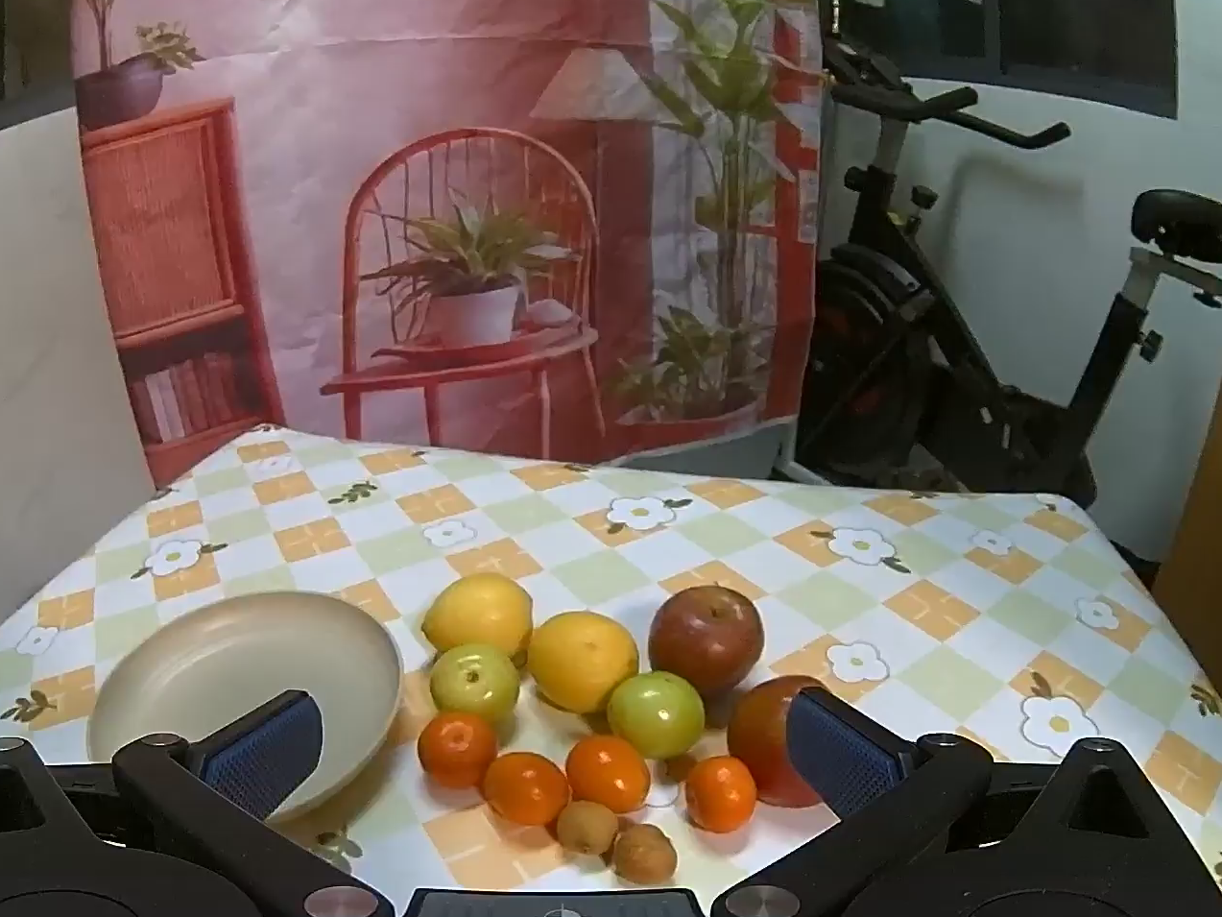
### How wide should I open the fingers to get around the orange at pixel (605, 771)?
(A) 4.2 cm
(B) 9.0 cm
A

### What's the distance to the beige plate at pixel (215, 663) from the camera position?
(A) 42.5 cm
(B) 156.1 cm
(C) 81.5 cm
A

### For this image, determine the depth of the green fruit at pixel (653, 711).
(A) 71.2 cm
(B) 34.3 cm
B

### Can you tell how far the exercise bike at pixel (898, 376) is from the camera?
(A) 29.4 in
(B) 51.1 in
B

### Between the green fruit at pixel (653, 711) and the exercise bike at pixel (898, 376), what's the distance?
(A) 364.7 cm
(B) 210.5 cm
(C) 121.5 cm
C

